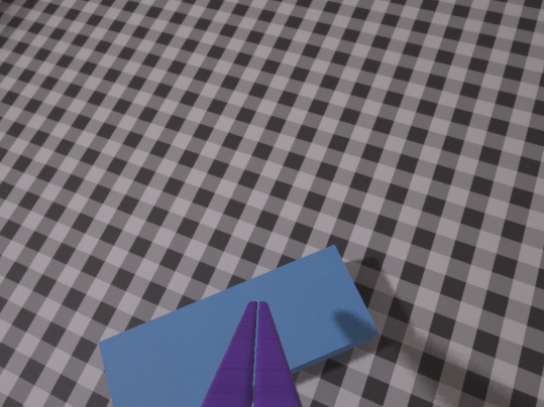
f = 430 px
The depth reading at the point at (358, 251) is 0.225 m.
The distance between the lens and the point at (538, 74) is 0.260 m.
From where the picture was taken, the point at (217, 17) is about 0.301 m away.
